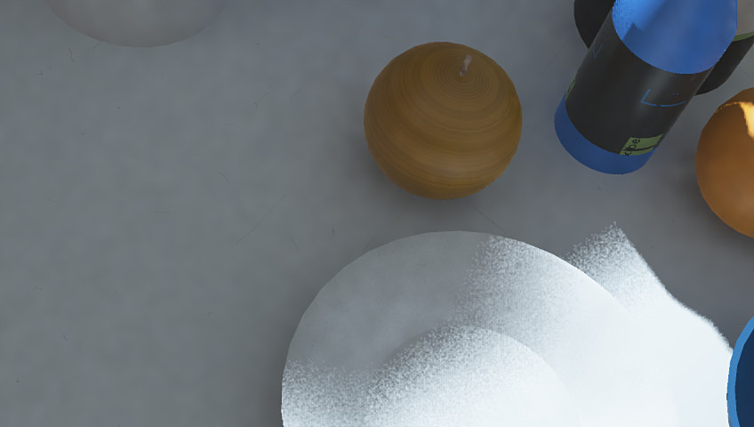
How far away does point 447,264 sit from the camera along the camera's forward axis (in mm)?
431

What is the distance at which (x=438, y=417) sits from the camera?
16.03 inches

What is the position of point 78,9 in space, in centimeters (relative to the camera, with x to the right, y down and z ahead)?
(-12.7, -8.7, 46.5)

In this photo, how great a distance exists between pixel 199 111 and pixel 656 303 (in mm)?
211

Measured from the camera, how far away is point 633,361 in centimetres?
42.2

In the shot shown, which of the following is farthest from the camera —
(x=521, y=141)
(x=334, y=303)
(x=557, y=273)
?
(x=521, y=141)

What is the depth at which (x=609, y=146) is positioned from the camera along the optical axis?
1.572 feet

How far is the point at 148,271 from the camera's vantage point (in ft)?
1.378

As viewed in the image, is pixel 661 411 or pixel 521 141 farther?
pixel 521 141

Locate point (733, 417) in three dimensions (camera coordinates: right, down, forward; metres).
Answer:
(0.130, 0.074, 0.396)

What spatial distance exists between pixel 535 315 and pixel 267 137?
0.447 feet

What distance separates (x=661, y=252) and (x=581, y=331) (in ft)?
0.231

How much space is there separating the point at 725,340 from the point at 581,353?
0.073m

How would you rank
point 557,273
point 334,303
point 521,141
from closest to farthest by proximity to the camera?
point 334,303 → point 557,273 → point 521,141

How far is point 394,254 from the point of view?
1.388ft

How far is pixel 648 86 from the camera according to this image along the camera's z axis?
0.445m

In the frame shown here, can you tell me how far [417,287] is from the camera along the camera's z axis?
16.79 inches

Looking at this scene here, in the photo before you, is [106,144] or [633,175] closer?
[106,144]

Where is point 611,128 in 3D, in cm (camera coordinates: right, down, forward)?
(10.1, -3.7, 47.0)

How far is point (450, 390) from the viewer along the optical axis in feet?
1.359

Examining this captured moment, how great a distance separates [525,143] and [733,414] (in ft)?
0.512

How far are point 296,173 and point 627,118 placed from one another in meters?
0.142
